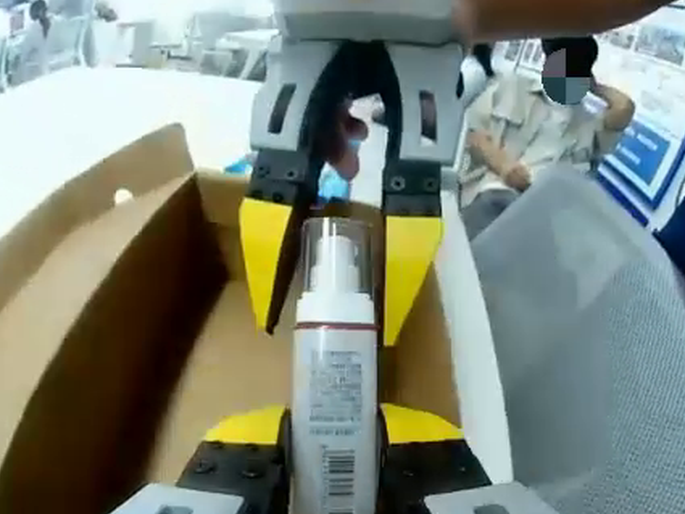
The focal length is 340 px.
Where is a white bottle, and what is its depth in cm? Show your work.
Position in the image: (334, 337)
Endpoints: (294, 385), (376, 385)
Apparent size = 376 − 294 = 82 px
True size ≈ 2.4 cm
Depth = focal length × true size ÷ apparent size = 340 × 2.4 ÷ 82 = 10.0 cm
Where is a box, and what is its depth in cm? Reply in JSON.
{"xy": [66, 382], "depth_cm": 9.7}
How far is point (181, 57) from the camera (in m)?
3.592
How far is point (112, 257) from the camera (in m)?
0.135
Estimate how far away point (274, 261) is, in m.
0.119
